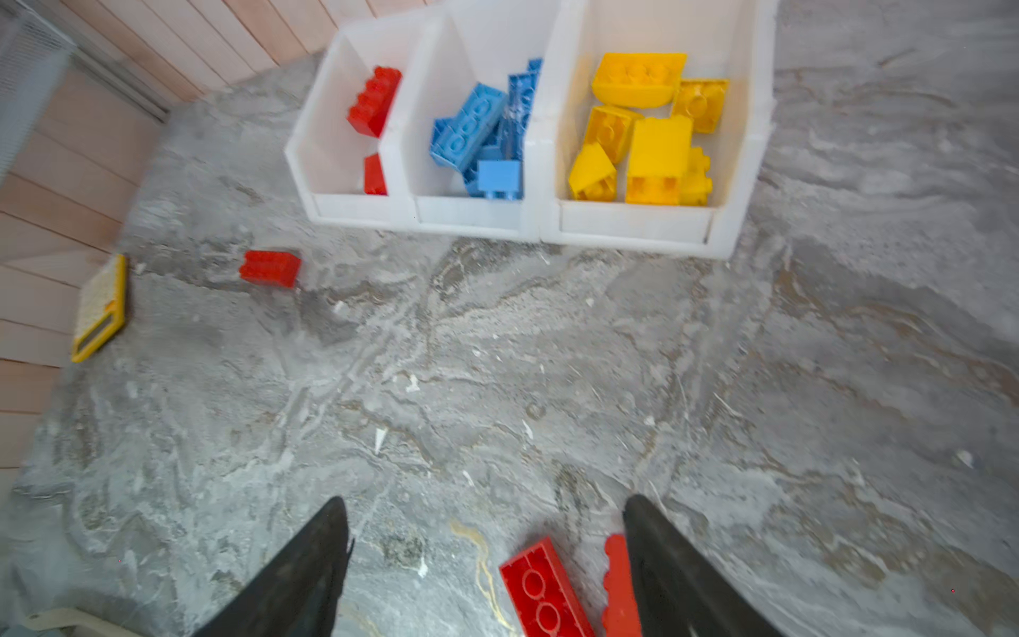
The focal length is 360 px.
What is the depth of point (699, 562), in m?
0.067
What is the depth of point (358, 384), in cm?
31.6
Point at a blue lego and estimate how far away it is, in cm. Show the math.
Pixel: (458, 144)
Edge pixels: (444, 164), (498, 91)
Size in pixels = sqrt((498 - 444)^2 + (164 - 91)^2) = 91 px
Actual size: about 6.7 cm
Distance from the camera = focal length * actual size / size in pixels = 360 * 6.7 / 91 = 26.5 cm
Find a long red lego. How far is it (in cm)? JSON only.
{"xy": [270, 268], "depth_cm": 37.5}
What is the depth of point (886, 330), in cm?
20.1
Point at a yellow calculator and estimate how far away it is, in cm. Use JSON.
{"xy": [104, 293], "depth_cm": 49.8}
